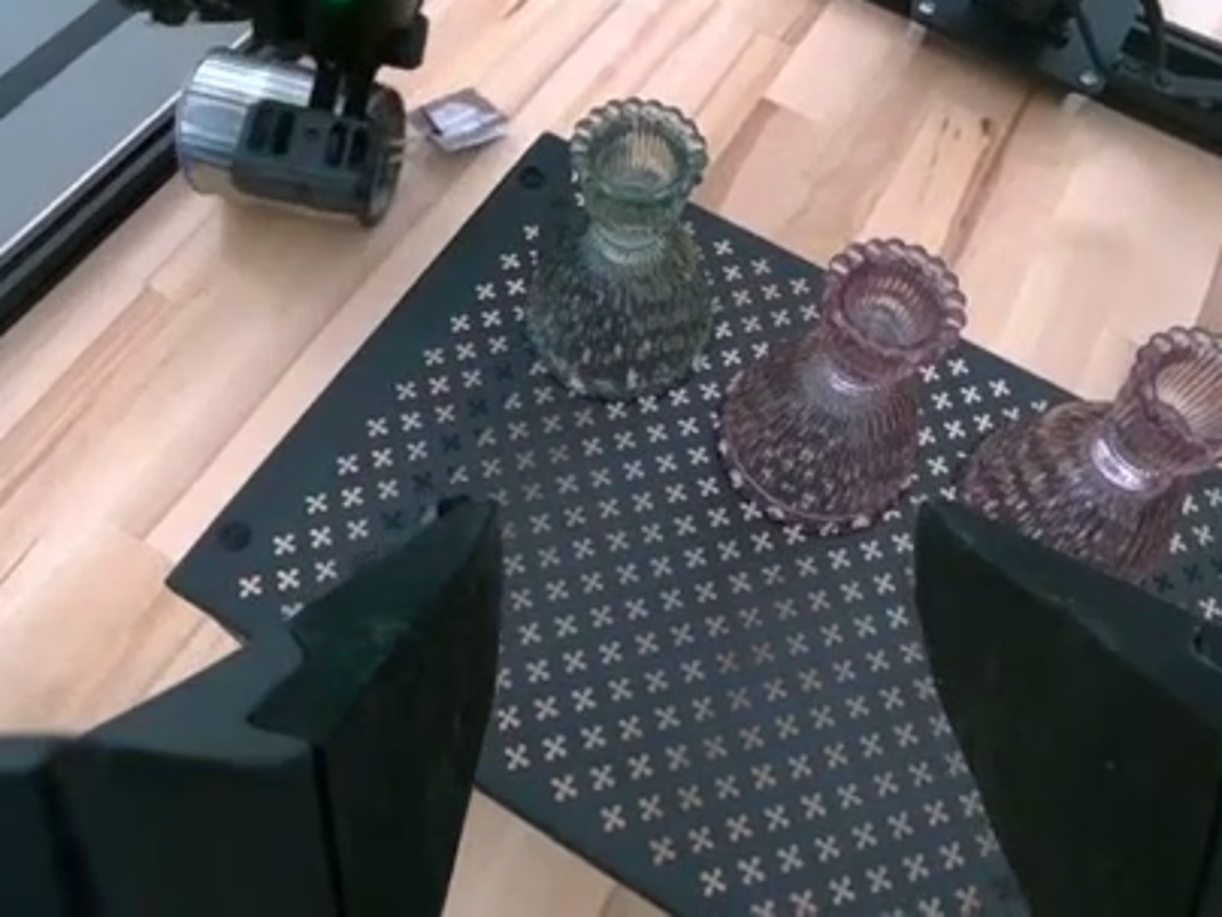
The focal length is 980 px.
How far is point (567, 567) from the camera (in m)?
0.308
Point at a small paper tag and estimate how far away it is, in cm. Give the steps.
Pixel: (458, 122)
Edges: (426, 134), (497, 107)
Span in pixels = sqrt((497 - 426)^2 + (134 - 107)^2) = 76 px
Physical span ≈ 4.4 cm
Distance = focal length * physical span / span in pixels = 980 * 4.4 / 76 = 56.7 cm
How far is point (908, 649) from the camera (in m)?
0.303
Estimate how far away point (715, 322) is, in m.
0.352
